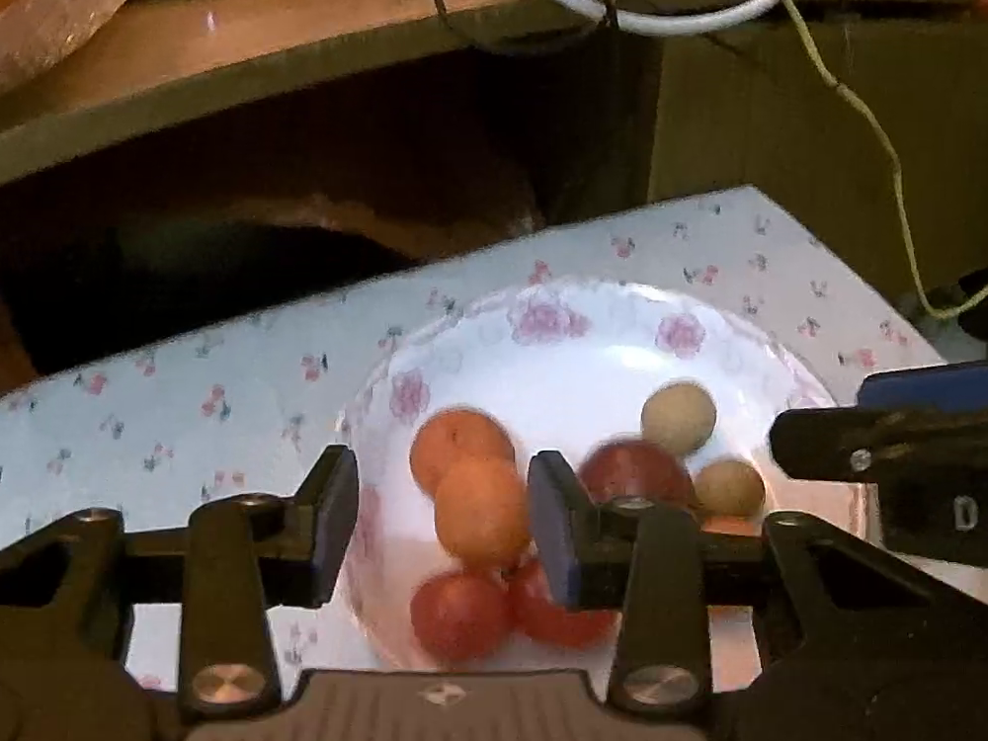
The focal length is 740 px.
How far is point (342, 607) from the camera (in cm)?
23.3
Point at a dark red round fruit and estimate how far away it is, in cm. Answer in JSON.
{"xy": [461, 610], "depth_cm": 19.4}
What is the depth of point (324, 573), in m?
0.106
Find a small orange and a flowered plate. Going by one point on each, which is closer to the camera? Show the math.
Small orange: pixel (461, 431), depth ≈ 24.1 cm
Flowered plate: pixel (560, 360), depth ≈ 29.1 cm
Compare the depths: 24.1 < 29.1
Closer to the camera: small orange
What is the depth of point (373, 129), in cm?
40.6
